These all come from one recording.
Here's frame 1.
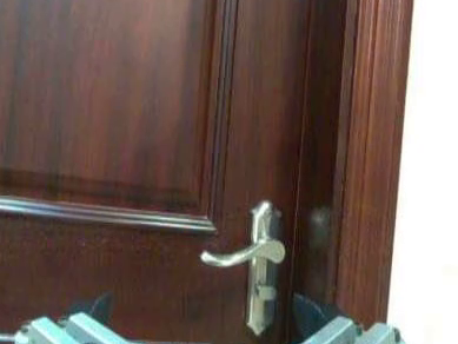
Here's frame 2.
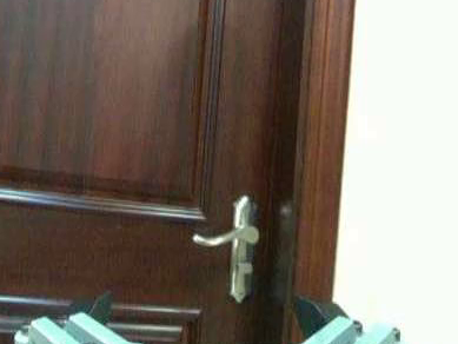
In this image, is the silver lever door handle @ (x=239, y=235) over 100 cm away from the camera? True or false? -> False.
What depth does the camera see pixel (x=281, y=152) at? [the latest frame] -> Roughly 67.9 cm.
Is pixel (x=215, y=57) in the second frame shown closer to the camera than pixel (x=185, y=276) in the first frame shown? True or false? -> False.
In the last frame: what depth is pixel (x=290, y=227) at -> Roughly 63.5 cm.
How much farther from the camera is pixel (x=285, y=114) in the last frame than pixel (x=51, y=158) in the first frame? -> 19.8 cm.
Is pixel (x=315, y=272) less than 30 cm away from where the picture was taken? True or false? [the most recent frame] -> False.
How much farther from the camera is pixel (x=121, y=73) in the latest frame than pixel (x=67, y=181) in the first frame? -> 16.0 cm.
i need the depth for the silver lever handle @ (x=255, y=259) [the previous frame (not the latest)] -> Roughly 53.3 cm.
